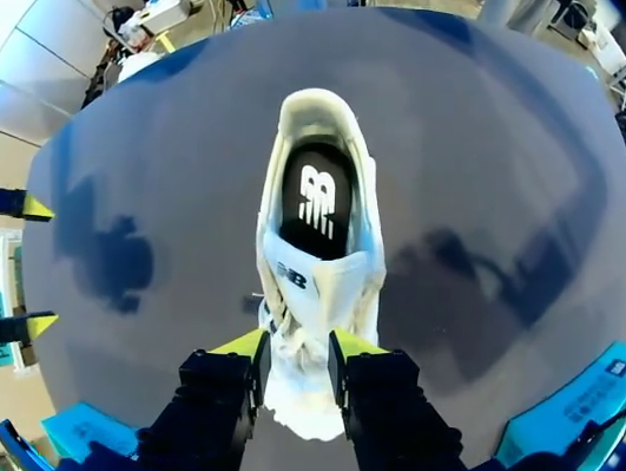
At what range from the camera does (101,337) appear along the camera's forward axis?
26.4cm

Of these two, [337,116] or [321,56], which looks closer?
[337,116]

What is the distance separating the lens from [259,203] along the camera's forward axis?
25.3 centimetres

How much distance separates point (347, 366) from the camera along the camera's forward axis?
0.088m

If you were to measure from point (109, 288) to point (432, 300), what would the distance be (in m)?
0.419

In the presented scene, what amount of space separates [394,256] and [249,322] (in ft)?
0.530

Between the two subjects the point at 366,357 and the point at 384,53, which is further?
the point at 384,53

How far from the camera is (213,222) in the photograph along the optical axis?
25.7 cm

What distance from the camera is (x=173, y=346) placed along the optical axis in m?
0.249

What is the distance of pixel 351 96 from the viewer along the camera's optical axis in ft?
0.830

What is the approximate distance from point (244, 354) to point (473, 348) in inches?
9.93

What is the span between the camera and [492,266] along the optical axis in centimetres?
22.0

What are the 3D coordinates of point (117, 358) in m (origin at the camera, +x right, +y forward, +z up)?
(-0.295, 0.258, -0.189)

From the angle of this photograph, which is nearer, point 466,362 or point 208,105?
point 466,362

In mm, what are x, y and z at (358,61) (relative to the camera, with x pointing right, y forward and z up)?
(61, 256, 218)

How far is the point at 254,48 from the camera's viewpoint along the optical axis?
0.275 meters

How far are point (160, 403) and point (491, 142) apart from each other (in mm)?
555
